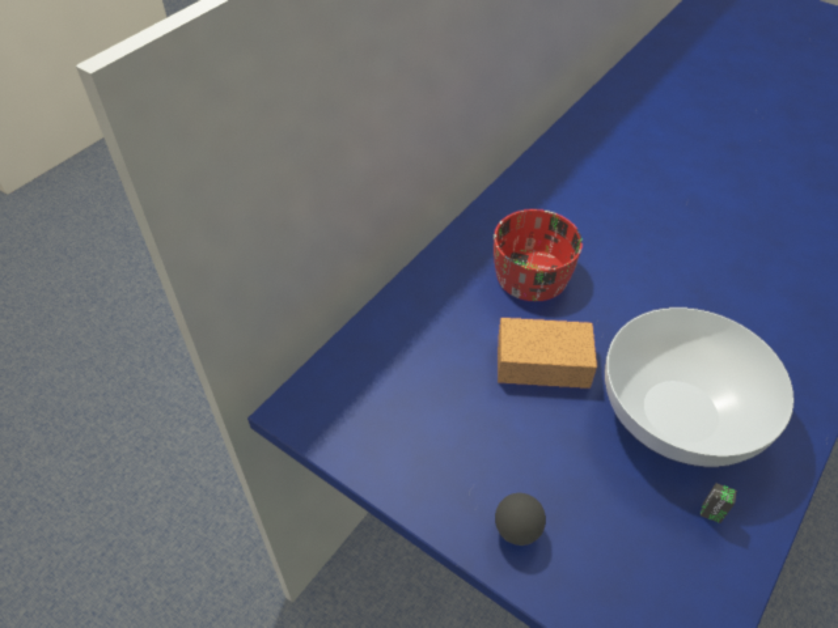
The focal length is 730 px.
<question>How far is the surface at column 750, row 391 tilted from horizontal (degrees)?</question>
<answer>42</answer>
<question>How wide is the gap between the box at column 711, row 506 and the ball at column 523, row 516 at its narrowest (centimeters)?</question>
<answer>19.4</answer>
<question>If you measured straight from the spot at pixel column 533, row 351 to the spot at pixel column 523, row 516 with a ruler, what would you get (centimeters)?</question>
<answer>24.3</answer>
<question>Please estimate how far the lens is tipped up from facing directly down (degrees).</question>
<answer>40</answer>
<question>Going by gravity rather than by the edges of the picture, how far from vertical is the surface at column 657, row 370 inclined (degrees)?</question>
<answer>63</answer>
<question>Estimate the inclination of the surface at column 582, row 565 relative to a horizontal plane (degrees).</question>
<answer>0</answer>
